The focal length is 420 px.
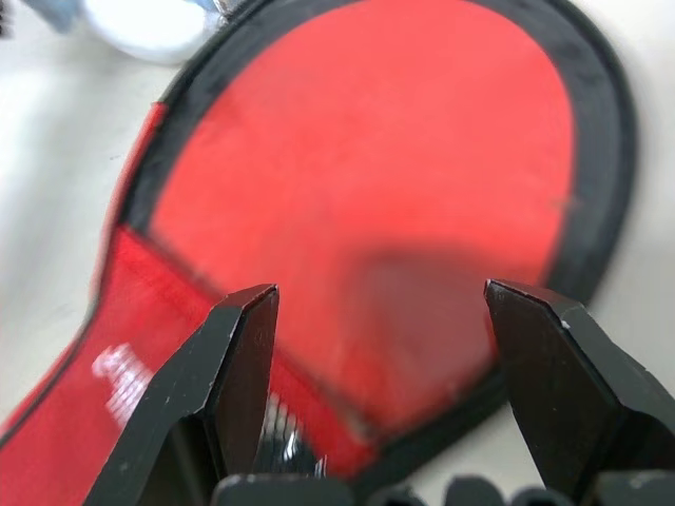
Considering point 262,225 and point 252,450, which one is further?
point 262,225

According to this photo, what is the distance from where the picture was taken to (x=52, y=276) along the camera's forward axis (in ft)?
0.71

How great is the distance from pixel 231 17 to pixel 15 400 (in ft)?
0.69

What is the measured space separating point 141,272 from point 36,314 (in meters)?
0.09

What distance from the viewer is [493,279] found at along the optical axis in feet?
0.32

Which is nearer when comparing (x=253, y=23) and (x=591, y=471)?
(x=591, y=471)

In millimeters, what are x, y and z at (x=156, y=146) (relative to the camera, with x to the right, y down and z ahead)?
(-81, -49, 190)

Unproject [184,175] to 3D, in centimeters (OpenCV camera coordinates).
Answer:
(-6.4, -3.3, 17.8)

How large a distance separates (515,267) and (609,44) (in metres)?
0.08

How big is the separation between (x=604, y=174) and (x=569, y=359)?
7.1 cm

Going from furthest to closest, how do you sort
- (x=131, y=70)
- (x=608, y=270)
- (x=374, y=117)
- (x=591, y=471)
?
1. (x=131, y=70)
2. (x=374, y=117)
3. (x=608, y=270)
4. (x=591, y=471)

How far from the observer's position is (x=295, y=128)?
163 millimetres

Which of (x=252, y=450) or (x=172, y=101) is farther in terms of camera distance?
(x=172, y=101)

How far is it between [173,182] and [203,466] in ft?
0.46

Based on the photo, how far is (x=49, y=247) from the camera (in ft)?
0.74

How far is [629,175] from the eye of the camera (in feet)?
0.37

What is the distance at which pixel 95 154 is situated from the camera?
0.24 m

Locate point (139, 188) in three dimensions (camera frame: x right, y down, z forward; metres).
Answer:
(-0.086, -0.029, 0.186)

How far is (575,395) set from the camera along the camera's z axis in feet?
0.22

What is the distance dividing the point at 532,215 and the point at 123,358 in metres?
0.15

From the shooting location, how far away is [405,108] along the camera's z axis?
0.475ft

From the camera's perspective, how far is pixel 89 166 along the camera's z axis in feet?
0.77

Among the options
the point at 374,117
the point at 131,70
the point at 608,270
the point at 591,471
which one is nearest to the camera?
the point at 591,471
